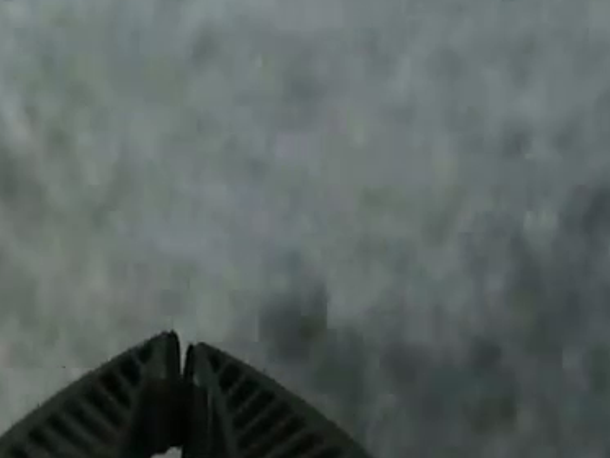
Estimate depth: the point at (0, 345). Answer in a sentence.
The distance between the lens and the point at (0, 345) is 15.6 centimetres.
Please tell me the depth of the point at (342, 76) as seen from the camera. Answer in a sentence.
Along the camera's viewing axis, the point at (342, 76) is 18.4 centimetres out.
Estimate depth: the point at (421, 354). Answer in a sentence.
The estimated depth of the point at (421, 354) from the camera is 16.1 centimetres.
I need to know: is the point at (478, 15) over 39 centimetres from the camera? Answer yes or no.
no
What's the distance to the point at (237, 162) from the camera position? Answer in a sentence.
Judging by eye, the point at (237, 162) is 17.5 centimetres from the camera.
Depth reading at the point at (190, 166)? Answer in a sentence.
Relative to the camera, the point at (190, 166) sits at a depth of 17.4 centimetres.
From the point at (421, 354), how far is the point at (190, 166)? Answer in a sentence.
The direct distance between the point at (421, 354) and the point at (190, 166) works out to 6.8 centimetres.
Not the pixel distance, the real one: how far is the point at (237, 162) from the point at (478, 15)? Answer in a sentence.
The Euclidean distance from the point at (237, 162) to the point at (478, 15) measures 7.4 centimetres.
